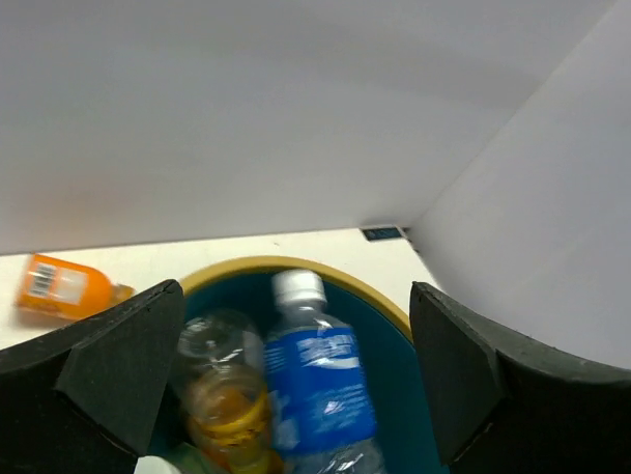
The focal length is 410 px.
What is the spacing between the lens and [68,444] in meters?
0.079

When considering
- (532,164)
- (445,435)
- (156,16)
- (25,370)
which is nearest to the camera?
(25,370)

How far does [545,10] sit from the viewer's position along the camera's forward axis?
580 mm

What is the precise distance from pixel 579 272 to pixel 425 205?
320 mm

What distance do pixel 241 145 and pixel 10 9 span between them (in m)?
0.264

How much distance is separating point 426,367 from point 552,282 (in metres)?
0.701

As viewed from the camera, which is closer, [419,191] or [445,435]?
[445,435]

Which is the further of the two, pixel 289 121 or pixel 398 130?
pixel 398 130

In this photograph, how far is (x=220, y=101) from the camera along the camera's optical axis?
0.463 m

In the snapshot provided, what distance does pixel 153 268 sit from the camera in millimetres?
572

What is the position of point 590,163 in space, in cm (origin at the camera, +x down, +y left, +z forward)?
(-11.9, -44.3, 65.8)

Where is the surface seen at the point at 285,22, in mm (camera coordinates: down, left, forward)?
(-223, 31, 424)

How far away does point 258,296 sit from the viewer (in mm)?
324

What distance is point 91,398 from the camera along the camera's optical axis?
87 mm

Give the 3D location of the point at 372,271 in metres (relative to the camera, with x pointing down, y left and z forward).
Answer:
(0.065, -0.108, 0.772)

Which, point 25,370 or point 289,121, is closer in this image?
point 25,370

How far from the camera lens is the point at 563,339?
0.704 meters

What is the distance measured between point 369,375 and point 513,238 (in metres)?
0.541

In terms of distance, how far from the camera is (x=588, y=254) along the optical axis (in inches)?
26.28

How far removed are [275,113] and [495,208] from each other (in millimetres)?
494

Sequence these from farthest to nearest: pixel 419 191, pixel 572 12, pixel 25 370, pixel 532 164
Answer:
pixel 419 191 > pixel 532 164 > pixel 572 12 > pixel 25 370

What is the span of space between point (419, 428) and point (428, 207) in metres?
0.655

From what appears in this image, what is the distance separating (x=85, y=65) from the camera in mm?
370
